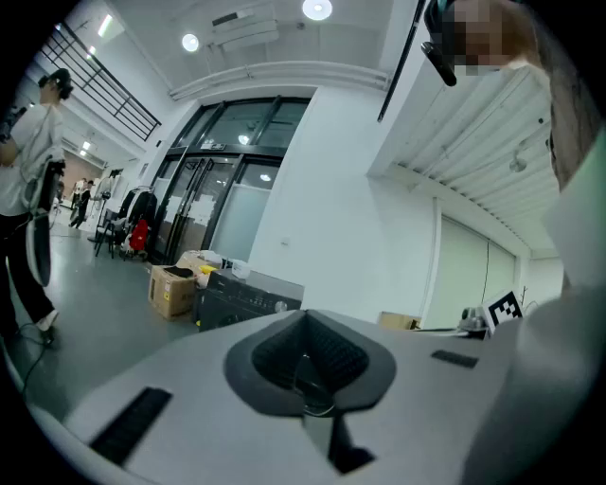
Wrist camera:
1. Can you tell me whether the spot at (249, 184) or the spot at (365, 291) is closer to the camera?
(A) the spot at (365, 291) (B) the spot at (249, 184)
A
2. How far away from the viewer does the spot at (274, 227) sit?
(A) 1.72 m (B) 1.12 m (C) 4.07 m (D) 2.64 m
A
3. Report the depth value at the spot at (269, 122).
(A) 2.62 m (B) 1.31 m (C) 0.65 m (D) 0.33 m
A
